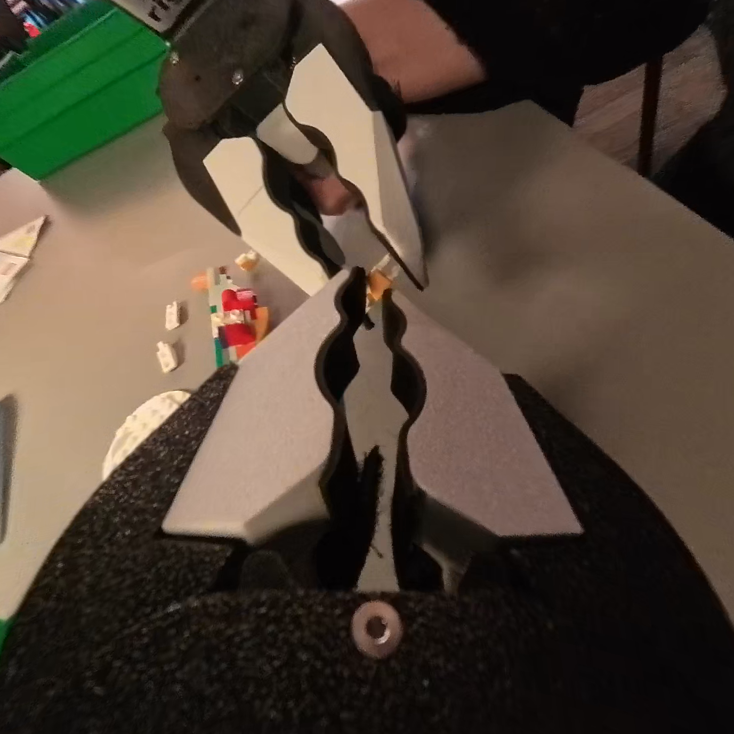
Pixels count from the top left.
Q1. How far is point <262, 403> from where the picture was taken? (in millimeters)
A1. About 88 mm from the camera.

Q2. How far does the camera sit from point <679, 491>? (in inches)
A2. 5.3 in.

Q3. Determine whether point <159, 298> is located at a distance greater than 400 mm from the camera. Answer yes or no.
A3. No

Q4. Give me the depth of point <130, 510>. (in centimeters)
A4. Maybe 6.9 cm.

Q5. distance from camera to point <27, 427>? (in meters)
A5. Estimated at 0.296 m.

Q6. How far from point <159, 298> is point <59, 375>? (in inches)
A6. I'd say 3.5 in.

